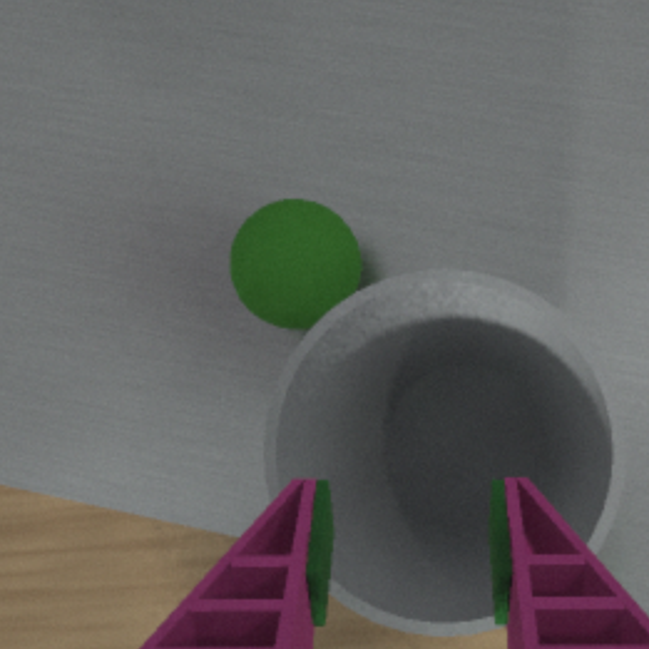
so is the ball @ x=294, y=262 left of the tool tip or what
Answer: Yes.
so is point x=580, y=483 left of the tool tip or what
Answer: No.
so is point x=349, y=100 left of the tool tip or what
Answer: Yes.
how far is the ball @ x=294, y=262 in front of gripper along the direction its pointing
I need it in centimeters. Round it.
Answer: I'd say 14 centimeters.
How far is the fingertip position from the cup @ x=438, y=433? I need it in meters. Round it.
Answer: About 0.17 meters.
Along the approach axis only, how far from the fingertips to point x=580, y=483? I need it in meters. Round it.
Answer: 0.07 meters in the pointing direction.
